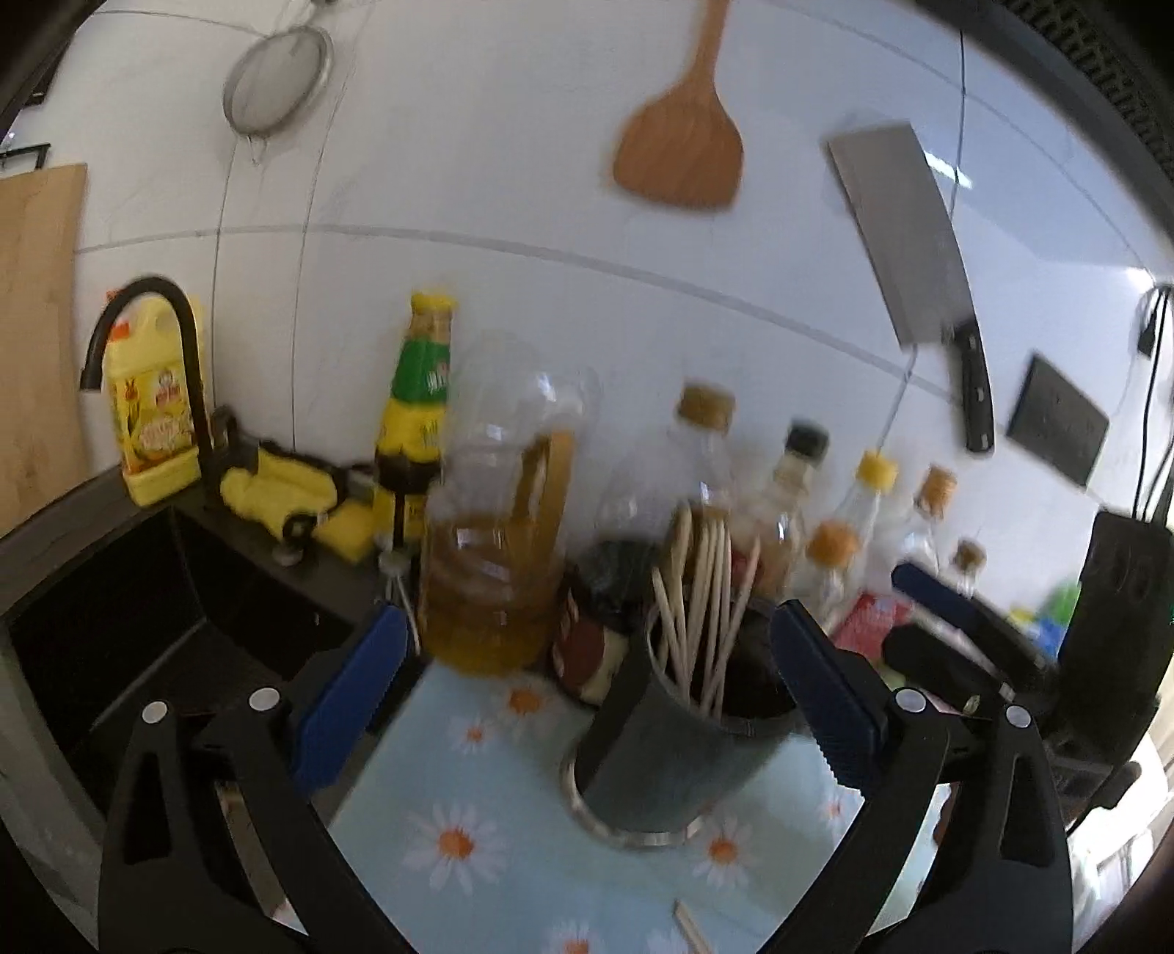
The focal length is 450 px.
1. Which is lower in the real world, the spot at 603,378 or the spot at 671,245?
spot at 603,378
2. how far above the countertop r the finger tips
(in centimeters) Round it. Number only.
22
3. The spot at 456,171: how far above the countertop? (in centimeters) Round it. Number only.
38
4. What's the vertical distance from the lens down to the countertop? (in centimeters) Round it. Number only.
31
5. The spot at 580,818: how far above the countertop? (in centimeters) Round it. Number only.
0
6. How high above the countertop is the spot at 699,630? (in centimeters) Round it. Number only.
14
